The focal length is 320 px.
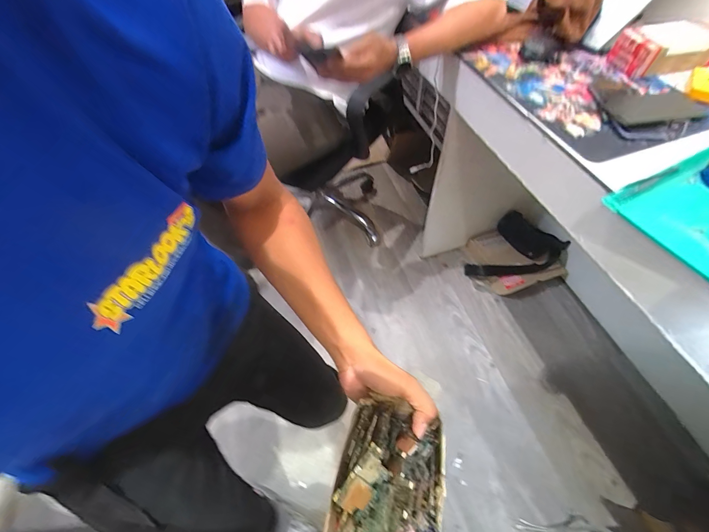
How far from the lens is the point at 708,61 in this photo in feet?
2.168

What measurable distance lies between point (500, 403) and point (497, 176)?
0.749 metres

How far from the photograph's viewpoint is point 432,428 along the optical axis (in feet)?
1.203

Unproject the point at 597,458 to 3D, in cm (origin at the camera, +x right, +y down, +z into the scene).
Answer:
(73.0, 57.6, 95.3)

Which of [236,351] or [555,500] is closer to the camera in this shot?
[236,351]

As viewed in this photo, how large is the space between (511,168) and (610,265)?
27.3 centimetres

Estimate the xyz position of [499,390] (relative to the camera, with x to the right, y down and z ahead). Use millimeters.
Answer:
(493, 422, 1077)

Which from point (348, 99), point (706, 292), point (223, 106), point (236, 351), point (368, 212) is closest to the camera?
point (223, 106)

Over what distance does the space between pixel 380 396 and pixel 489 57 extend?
29.17 inches

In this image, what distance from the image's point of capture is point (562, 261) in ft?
4.164

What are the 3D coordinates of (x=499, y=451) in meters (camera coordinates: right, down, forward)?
(0.449, 0.572, 0.982)

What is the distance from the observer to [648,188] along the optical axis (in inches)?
18.31

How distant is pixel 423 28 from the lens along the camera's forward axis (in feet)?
2.729

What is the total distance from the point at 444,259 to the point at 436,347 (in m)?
0.426

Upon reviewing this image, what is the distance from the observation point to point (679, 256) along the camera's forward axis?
1.326ft

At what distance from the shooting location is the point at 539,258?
49.24 inches

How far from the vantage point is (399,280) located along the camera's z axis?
4.329 ft

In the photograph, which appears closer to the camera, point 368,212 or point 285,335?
point 285,335

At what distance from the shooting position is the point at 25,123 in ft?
0.470

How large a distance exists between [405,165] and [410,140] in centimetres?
15.0

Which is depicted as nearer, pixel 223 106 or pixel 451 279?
pixel 223 106

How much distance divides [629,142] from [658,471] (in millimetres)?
982

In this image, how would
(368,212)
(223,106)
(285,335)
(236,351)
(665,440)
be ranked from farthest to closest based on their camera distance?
(368,212), (665,440), (285,335), (236,351), (223,106)
